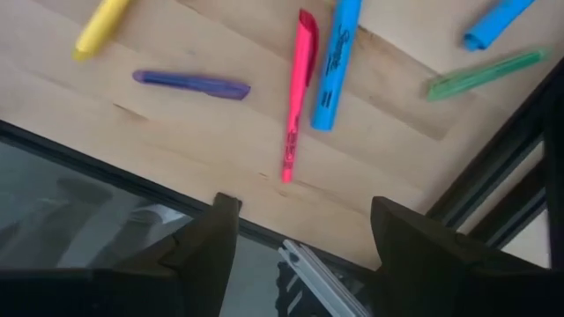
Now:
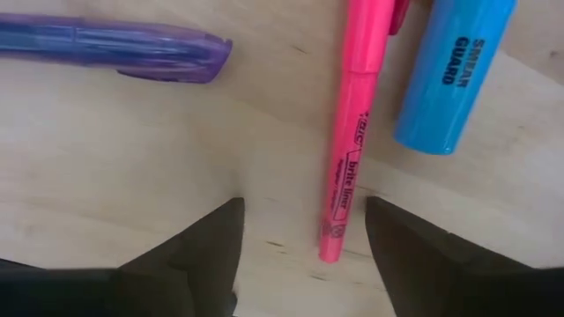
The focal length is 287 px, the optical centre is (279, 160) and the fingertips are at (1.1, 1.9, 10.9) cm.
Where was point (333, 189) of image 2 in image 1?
[286, 146]
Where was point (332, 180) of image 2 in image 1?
[286, 141]
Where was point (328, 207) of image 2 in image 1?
[285, 154]
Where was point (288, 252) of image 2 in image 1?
[268, 179]
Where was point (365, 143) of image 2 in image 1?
[299, 126]
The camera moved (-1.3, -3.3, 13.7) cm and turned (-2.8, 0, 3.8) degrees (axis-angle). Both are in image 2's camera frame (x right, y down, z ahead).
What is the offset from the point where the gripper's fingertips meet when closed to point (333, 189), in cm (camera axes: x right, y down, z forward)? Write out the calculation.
Same point in image 1: (286, 146)
Lens distortion: small
Corrected for the turn = (286, 146) rotated by (2.8, 0, -3.8) degrees = (285, 131)
Disparity in y = 131 - 189 = -58 px
Pixels from centre = 131 - 160 = -29 px
Depth = (focal length * move down - pixels from centre * move ahead) / disparity = (287 * (-3.3) - (-29) * 13.7) / (-58) = (-947.1 - (-397.3)) / (-58) = -549.8 / (-58) = 9.5 cm
Right of the camera = (x - centre x) * depth / focal length = (333 - 279) * 9.5 / 287 = 1.8 cm
Down from the camera = (y - centre y) * depth / focal length = (189 - 160) * 9.5 / 287 = 1.0 cm
From the fingertips = (right, down, depth) - fingertips = (1.8, 1.0, 9.5) - (1.1, 1.9, 10.9) = (0.7, -0.9, -1.4) cm
Between the fingers? maybe
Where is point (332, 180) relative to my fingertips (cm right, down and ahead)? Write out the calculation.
Same point in image 1: (286, 141)
Lens distortion: small
Corrected for the turn = (286, 141) rotated by (2.8, 0, -3.8) degrees = (284, 126)
Disparity in y = 126 - 180 = -54 px
Pixels from centre = 126 - 160 = -34 px
Depth = (focal length * move down - pixels from centre * move ahead) / disparity = (287 * (-3.3) - (-34) * 13.7) / (-54) = (-947.1 - (-465.8)) / (-54) = -481.3 / (-54) = 8.9 cm
Right of the camera = (x - centre x) * depth / focal length = (332 - 279) * 8.9 / 287 = 1.6 cm
Down from the camera = (y - centre y) * depth / focal length = (180 - 160) * 8.9 / 287 = 0.6 cm
From the fingertips = (right, down, depth) - fingertips = (1.6, 0.6, 8.9) - (1.1, 1.9, 10.9) = (0.5, -1.3, -2.0) cm
Between the fingers? no
